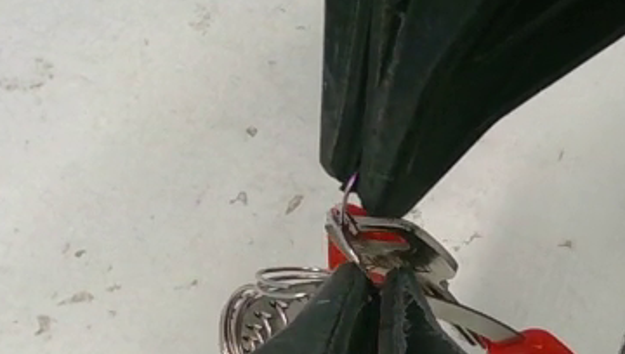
Find which of pixel 233,262 and pixel 223,35 lies farther from the camera. Answer: Pixel 223,35
Compare the depth of pixel 115,66 and pixel 2,340; which is closer to the camera? Answer: Pixel 2,340
Straight-line distance, pixel 115,66 to pixel 473,54, in centimetres? Answer: About 30.0 centimeters
If I'm looking through this camera, how far away is pixel 473,54, in centimetres? Answer: About 11.2 centimeters
What is the distance between the camera and pixel 92,167, in centimetres? Answer: About 35.2 centimeters
Report the point-to-point distance between pixel 35,351 and pixel 2,340. [centimetres] Answer: About 1.4 centimeters
Pixel 35,351 — depth, in centimetres? Answer: About 30.5 centimeters
